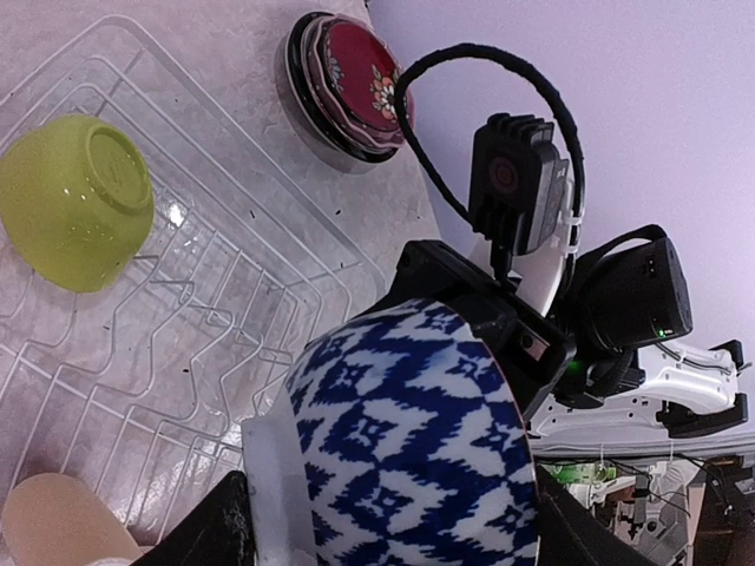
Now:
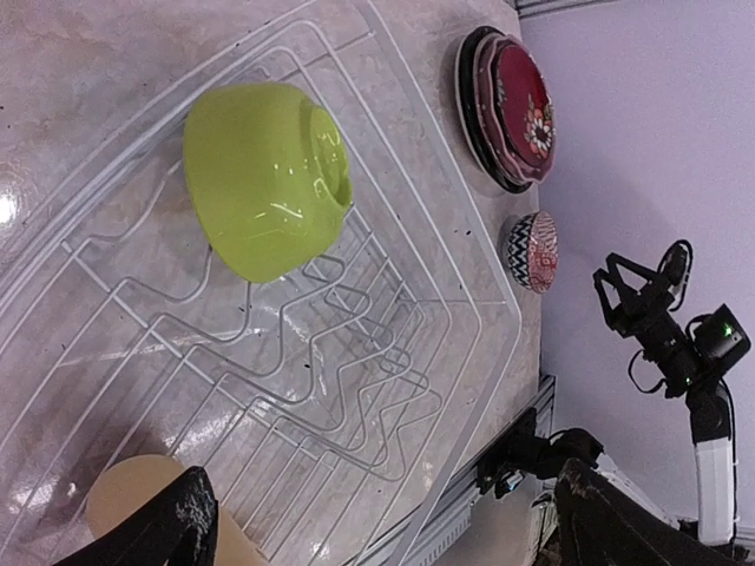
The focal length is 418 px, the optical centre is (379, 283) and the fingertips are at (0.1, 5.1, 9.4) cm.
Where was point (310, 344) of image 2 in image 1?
[184, 349]
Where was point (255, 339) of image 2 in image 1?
[126, 352]
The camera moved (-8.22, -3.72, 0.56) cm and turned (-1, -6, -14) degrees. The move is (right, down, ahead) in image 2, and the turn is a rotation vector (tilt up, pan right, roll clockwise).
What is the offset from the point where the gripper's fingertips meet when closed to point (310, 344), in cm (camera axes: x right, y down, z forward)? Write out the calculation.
Same point in image 1: (184, 349)
Lens distortion: too large to triangulate
Depth by eye ≈ 33.1 cm
Right of the camera = (x − centre x) × depth / focal length = (310 − 379) × 33.1 / 418 = -5.5 cm
Down from the camera = (y − centre y) × depth / focal length = (344 − 283) × 33.1 / 418 = 4.8 cm
Offset = (right, down, depth) − fingertips = (-5.5, 4.8, 33.1) − (0.1, 5.1, 9.4) = (-5.6, -0.3, 23.7) cm
Would closing now pinch that exact spot? no
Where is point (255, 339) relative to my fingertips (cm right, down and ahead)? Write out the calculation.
Same point in image 1: (126, 352)
Lens distortion: too large to triangulate
Depth by eye ≈ 29.3 cm
Right of the camera ≈ -9.0 cm
Down from the camera ≈ 4.0 cm
Offset = (right, down, depth) − fingertips = (-9.0, 4.0, 29.3) − (0.1, 5.1, 9.4) = (-9.1, -1.1, 19.9) cm
Would closing now pinch that exact spot? no
